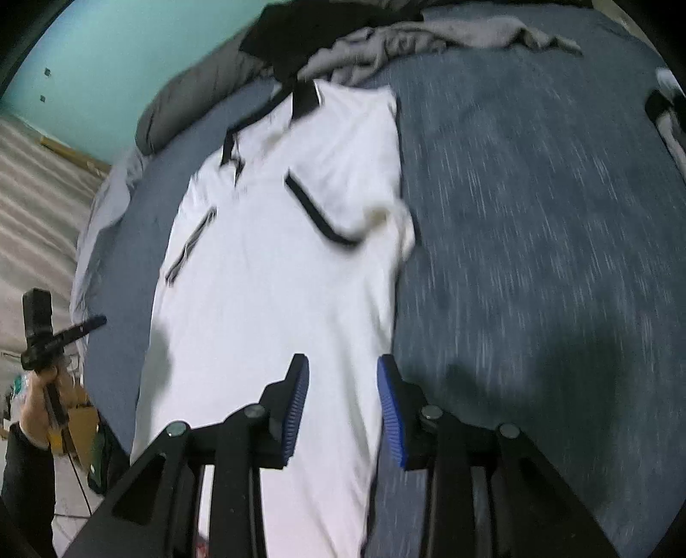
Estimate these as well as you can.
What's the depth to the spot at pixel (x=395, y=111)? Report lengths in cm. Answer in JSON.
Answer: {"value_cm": 25.7}
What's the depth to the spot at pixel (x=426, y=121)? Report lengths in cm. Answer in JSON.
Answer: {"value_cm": 23.5}
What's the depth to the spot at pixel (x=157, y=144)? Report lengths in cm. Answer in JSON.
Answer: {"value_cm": 80.4}
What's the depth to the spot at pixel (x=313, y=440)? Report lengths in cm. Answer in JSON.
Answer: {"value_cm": 18.9}
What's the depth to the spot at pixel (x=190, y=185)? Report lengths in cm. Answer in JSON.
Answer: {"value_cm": 47.2}
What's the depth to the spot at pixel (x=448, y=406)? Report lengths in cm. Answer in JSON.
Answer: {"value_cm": 15.5}
